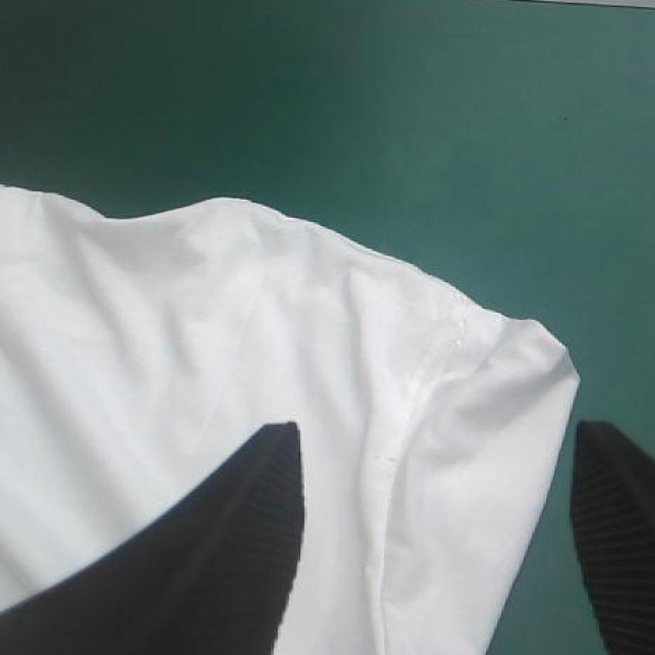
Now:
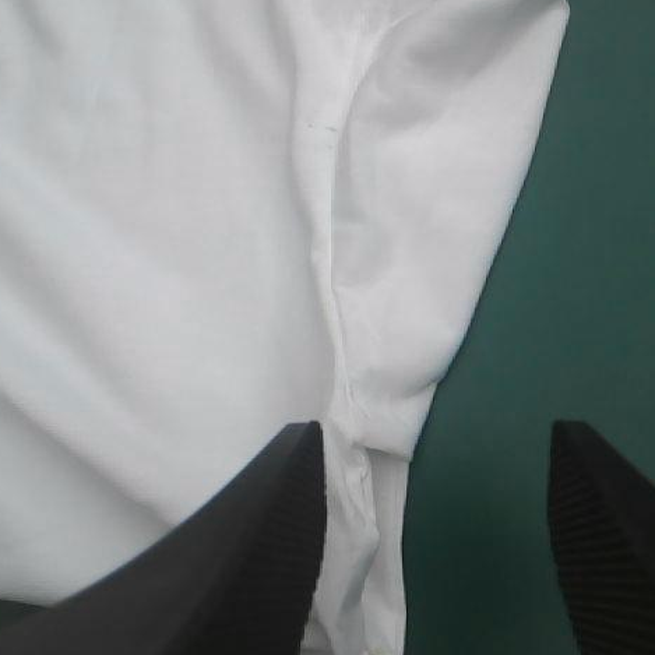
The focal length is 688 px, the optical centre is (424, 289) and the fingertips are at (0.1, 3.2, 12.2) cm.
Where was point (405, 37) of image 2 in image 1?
[456, 399]
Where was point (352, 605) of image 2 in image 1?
out of view
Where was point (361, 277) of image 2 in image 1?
[404, 594]
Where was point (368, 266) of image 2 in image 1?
[410, 584]
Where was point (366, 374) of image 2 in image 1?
out of view
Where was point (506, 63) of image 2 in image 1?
[529, 418]
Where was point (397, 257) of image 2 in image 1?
[435, 578]
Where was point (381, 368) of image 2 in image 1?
out of view
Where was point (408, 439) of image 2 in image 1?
out of view
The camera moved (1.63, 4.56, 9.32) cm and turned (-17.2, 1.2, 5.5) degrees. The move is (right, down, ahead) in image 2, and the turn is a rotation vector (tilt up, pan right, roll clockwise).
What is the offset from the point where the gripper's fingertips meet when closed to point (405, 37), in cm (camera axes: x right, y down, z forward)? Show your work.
Same point in image 1: (456, 399)
Lens distortion: small
With the camera's turn undone = (456, 399) rotated by (17.2, -1.2, -5.5) degrees = (442, 188)
Disparity in y = 188 - 37 = 151 px
Pixels from centre = 188 - 289 = -101 px
Depth = (focal length × move down - pixels from centre × move ahead) / disparity = (688 × 4.56 - (-101) × 9.32) / 151 = (3137.28 - (-941.32)) / 151 = 4078.6 / 151 = 27.0 cm
Right of the camera = (x - centre x) × depth / focal length = (405 - 424) × 27.0 / 688 = -0.7 cm
Down from the camera = (y - centre y) × depth / focal length = (37 - 289) × 27.0 / 688 = -9.9 cm
From the fingertips = (right, down, depth) - fingertips = (-0.7, -9.9, 27.0) - (0.1, 3.2, 12.2) = (-0.8, -13.1, 14.8) cm
Between the fingers? no
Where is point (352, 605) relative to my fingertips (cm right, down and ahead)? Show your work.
Same point in image 1: out of view, so can't triangulate
Estimated depth ≈ 21.4 cm
Right of the camera = (x - centre x) × depth / focal length = (352 - 424) × 21.4 / 688 = -2.2 cm
Down from the camera = (y - centre y) × depth / focal length = (605 - 289) × 21.4 / 688 = 9.8 cm
From the fingertips = (right, down, depth) - fingertips = (-2.2, 9.8, 21.4) - (0.1, 3.2, 12.2) = (-2.3, 6.6, 9.2) cm
Between the fingers? no
